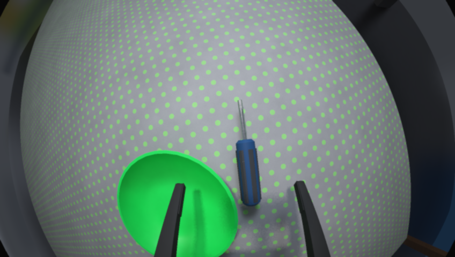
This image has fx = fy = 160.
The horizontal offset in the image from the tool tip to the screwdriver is 0.7 centimetres to the right.
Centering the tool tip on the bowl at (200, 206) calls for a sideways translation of 4.2 centimetres to the left.
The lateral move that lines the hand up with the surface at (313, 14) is 13.0 centimetres to the right.
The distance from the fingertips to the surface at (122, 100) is 18.3 centimetres.
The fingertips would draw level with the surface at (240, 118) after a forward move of 6.4 centimetres.
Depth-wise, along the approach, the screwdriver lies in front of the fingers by 2.4 centimetres.
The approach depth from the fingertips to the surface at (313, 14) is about 20.5 centimetres.
